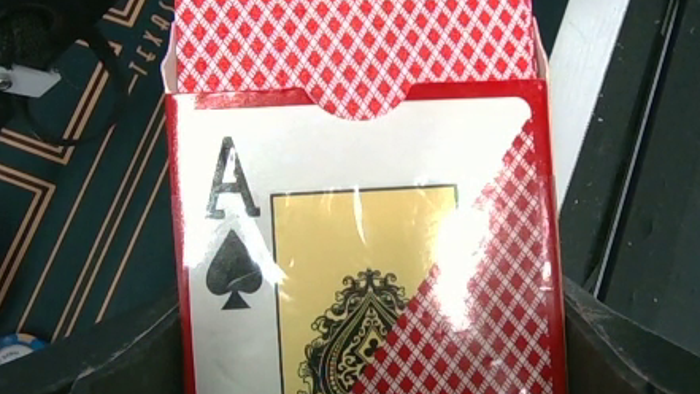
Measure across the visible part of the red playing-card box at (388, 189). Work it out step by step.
True size: about 6.1 cm
Edge pixels: (175, 202), (551, 180)
Size in the image = sqrt((551 - 175)^2 + (202 - 180)^2) = 377 px
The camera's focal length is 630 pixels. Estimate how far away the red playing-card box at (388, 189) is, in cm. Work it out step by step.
Depth = focal length * true size / size in the image = 630 * 6.1 / 377 = 10.2 cm
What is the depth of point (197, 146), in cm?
10.1
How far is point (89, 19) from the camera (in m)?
0.205
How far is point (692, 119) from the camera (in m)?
0.378
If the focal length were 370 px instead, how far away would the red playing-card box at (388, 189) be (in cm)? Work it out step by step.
Depth = focal length * true size / size in the image = 370 * 6.1 / 377 = 6.0 cm
